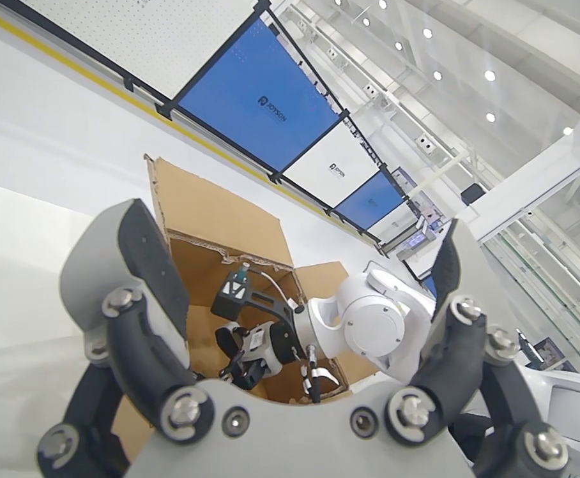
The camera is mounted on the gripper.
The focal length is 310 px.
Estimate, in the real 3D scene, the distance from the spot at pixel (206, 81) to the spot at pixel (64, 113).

1.12 m

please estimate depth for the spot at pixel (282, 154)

3.37 m

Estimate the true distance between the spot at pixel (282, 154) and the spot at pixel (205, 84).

1.22 m

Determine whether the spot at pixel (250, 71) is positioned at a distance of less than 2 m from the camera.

no

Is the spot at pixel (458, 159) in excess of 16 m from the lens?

no

